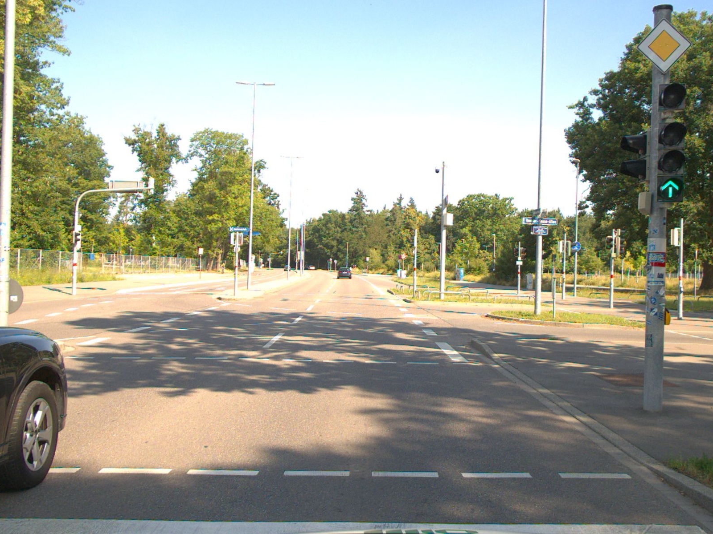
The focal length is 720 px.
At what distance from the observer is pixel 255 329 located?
694 inches

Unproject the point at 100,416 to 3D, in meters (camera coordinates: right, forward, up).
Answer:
(-2.56, 7.32, -1.43)

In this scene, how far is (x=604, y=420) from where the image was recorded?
717 centimetres

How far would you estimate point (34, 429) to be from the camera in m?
4.99

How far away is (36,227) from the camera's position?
5317cm

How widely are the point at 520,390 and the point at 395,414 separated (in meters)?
2.25

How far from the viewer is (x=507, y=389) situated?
30.0 feet

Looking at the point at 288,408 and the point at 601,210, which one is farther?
the point at 601,210

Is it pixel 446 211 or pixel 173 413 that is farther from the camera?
pixel 446 211

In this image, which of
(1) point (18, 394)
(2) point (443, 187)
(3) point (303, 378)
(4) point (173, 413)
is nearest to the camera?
(1) point (18, 394)

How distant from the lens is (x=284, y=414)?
24.9ft

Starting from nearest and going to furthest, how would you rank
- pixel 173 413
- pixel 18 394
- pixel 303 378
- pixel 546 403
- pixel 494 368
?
pixel 18 394, pixel 173 413, pixel 546 403, pixel 303 378, pixel 494 368

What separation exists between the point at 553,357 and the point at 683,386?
125 inches

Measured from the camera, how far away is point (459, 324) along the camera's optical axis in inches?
792

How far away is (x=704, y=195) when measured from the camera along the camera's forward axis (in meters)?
50.7

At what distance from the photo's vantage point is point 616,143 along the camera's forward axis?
164 ft

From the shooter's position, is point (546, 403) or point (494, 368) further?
point (494, 368)

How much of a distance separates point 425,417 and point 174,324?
42.1 ft

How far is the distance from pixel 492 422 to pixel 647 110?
49434 mm

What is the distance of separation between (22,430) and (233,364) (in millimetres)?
6540

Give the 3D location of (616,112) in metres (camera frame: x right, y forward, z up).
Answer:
(20.25, 55.22, 11.48)

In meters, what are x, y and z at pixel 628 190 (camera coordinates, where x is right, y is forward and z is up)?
(18.71, 48.90, 5.04)

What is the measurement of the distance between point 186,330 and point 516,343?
25.7 feet
